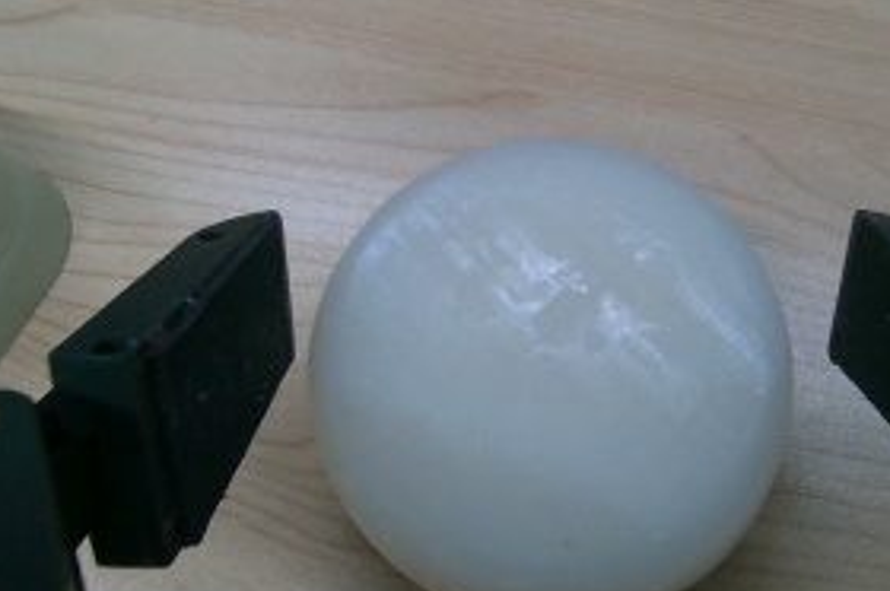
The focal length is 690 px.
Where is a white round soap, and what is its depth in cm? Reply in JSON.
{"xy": [548, 360], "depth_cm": 8.6}
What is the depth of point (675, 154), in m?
0.14
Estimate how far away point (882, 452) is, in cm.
11.5
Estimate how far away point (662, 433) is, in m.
0.08
